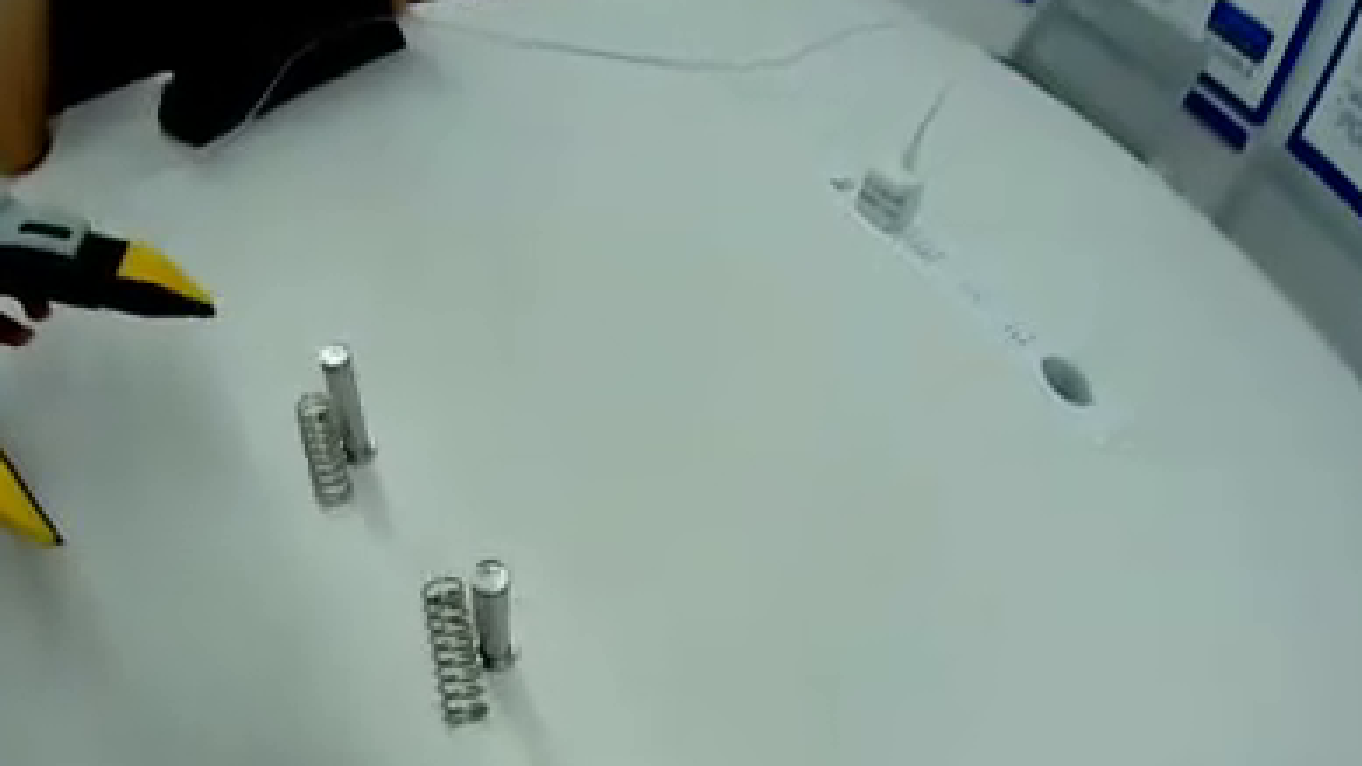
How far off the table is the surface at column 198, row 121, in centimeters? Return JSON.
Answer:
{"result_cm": 1.5}
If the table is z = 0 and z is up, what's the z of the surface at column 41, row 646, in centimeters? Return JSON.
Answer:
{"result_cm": 0.0}
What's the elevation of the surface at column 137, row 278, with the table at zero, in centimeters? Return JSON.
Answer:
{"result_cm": 7.1}
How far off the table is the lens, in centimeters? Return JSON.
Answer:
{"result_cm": 25.0}
